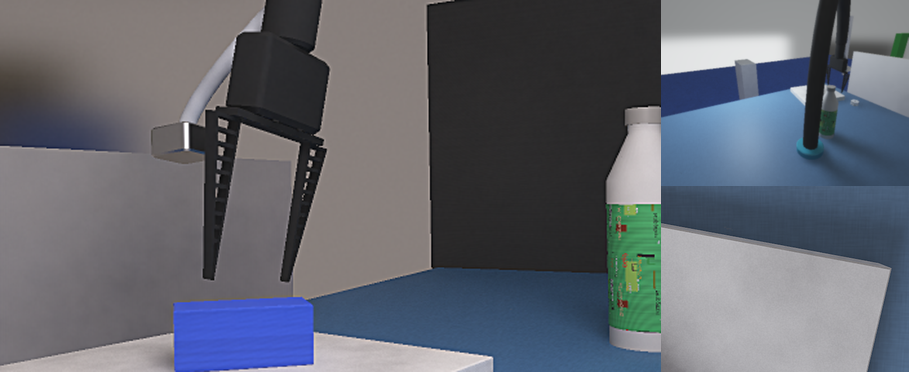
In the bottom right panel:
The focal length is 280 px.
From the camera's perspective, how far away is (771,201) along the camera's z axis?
152mm

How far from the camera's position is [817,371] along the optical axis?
13.9 centimetres

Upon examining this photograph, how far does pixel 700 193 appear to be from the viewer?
0.505ft

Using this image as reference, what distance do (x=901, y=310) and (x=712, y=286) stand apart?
10.3cm

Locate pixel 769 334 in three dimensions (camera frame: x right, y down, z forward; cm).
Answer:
(-0.8, 2.7, 13.8)

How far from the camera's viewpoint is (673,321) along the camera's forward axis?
141mm

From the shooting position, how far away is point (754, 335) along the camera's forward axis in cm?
13.9

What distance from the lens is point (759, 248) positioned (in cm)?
13.2

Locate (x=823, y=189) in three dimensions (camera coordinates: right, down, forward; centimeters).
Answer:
(2.1, -4.9, 14.9)

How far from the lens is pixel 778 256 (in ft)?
0.43

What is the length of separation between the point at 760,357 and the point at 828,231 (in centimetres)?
7.6

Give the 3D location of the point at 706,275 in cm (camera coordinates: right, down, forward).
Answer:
(-3.9, -0.2, 13.6)

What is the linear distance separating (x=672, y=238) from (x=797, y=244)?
0.07 metres

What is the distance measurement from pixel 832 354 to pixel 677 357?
0.08m

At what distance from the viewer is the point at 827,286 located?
132mm

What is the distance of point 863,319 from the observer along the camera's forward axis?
0.438 feet
